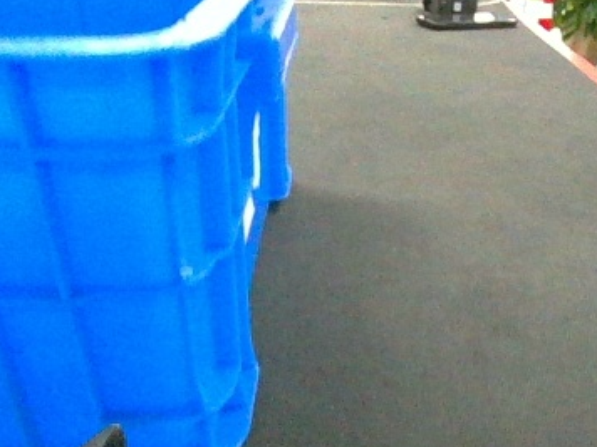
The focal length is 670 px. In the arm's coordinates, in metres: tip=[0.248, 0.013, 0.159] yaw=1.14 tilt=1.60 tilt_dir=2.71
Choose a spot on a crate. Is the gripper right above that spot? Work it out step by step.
Crate: pixel (42, 121)
Going straight down, the gripper lands: below the picture
Offset right in the picture ≈ -0.093 m
Offset up in the picture ≈ 0.101 m
Picture right, in the arm's axes = (cos(yaw), sin(yaw)) = (cos(1.14), sin(1.14)) = (0.418, 0.909)
Picture up, in the arm's axes = (-sin(yaw), cos(yaw)) = (-0.909, 0.418)
Move = offset right · picture right + offset up · picture up = -0.093 · (0.418, 0.909) + 0.101 · (-0.909, 0.418) = (-0.131, -0.042) m
New position = tip + move = (0.248, 0.013) + (-0.131, -0.042) = (0.117, -0.029) m
Distance to move = √((-0.131)² + (-0.042)²) = 0.138 m
Lined up (within 0.02 m)? 0.138 ≥ 0.02, so no
